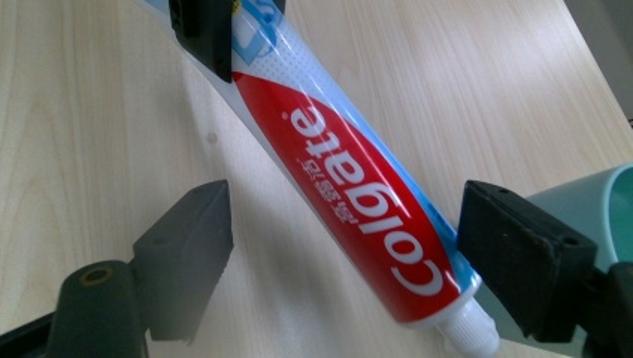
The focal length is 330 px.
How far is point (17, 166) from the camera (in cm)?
14.5
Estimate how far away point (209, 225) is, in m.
0.082
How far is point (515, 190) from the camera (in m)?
0.259
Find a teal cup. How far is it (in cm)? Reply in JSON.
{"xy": [590, 203], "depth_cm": 13.0}
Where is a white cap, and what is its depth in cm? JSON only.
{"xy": [469, 330], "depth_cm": 9.0}
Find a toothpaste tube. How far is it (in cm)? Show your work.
Location: (390, 228)
Edge pixels: (319, 214), (393, 156)
Apparent size = sqrt((393 - 319)^2 + (214 - 156)^2) = 94 px
True size: about 2.6 cm
Distance from the camera = focal length * true size / apparent size = 330 * 2.6 / 94 = 9.1 cm
